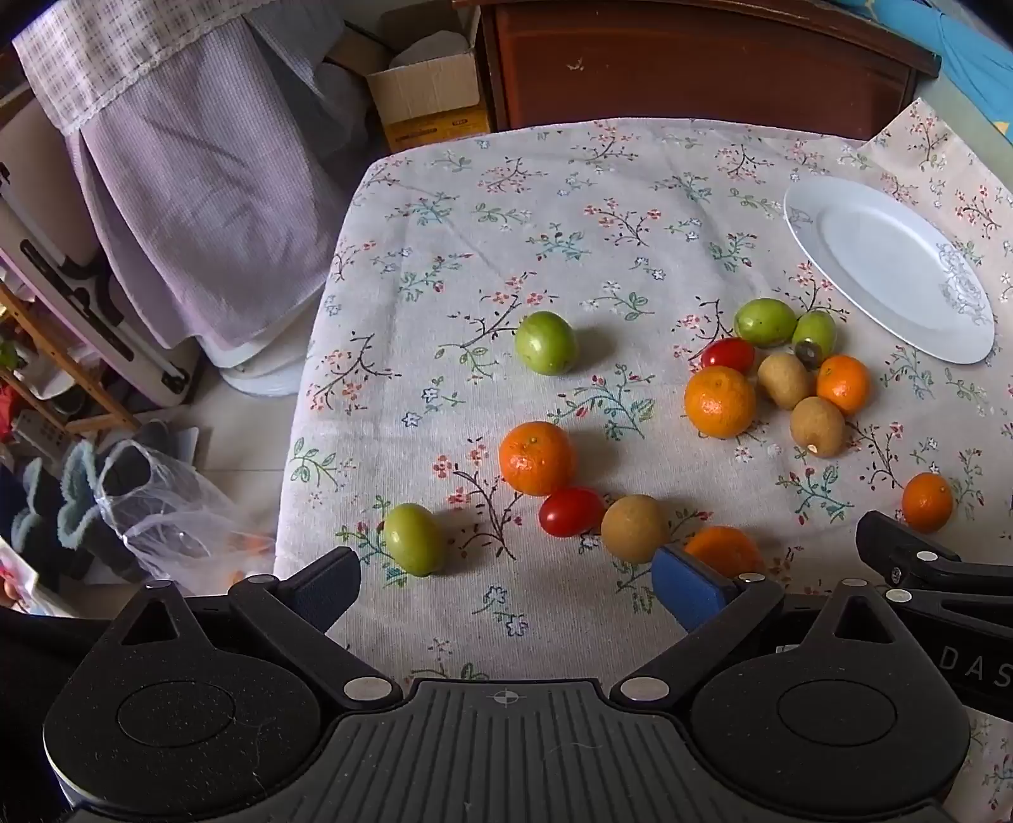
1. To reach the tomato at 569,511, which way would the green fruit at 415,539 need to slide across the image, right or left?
right
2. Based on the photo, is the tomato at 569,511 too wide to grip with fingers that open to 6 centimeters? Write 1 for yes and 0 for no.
0
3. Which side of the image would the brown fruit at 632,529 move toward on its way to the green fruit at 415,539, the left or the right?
left
